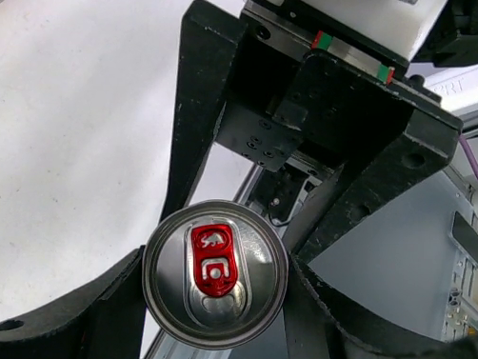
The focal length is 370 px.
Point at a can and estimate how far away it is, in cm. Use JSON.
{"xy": [214, 263], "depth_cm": 13.0}
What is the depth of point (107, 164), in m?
0.446
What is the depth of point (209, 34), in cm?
12.0
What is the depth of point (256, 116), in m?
0.172
